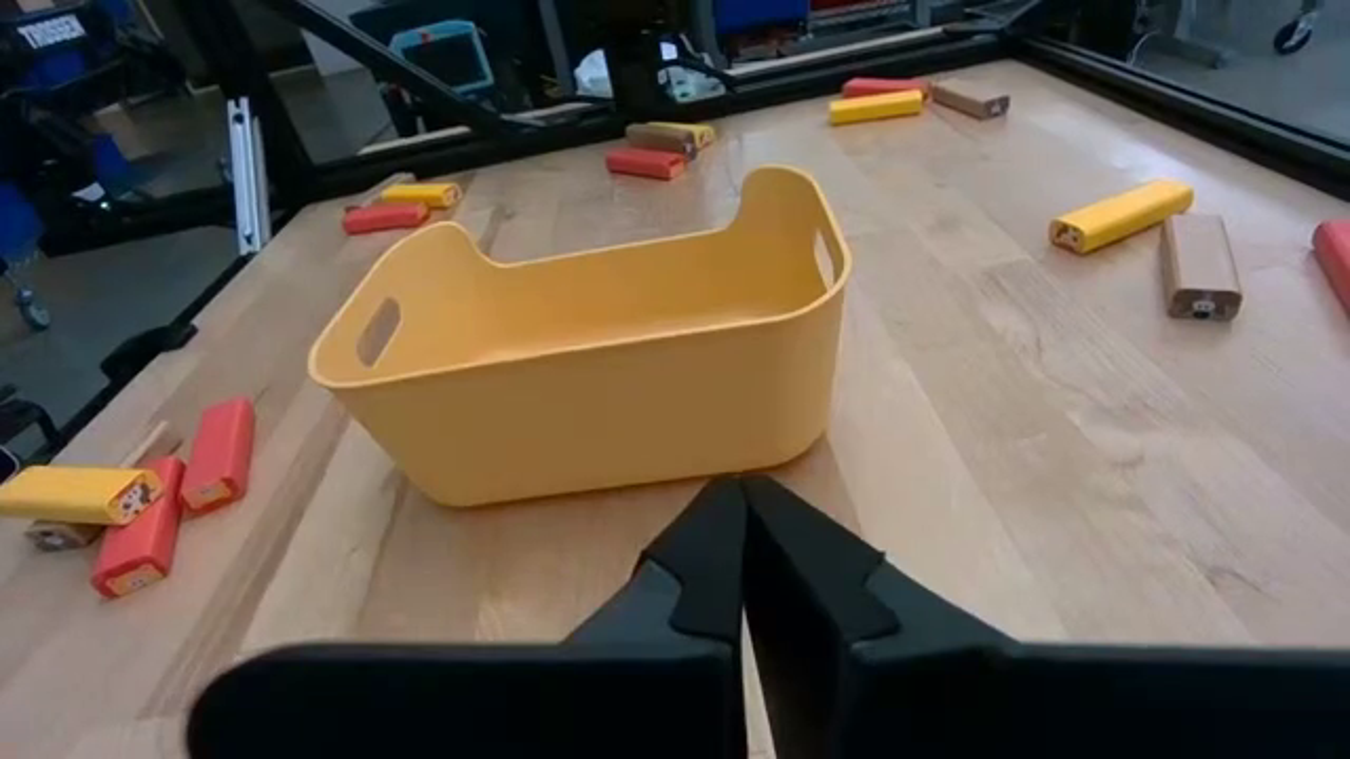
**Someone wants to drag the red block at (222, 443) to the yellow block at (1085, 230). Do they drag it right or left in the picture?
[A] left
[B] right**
B

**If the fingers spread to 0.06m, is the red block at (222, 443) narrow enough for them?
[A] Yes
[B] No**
A

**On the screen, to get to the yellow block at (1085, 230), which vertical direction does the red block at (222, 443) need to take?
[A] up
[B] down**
A

